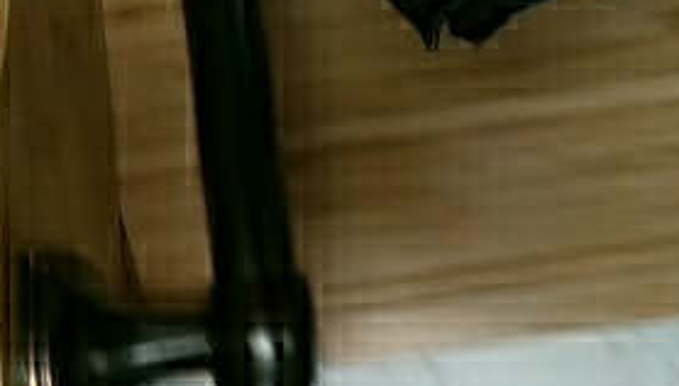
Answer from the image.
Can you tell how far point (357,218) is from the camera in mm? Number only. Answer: 255
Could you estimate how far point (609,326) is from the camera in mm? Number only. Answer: 248
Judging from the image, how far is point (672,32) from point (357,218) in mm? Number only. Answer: 124
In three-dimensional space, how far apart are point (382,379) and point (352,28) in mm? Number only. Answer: 122
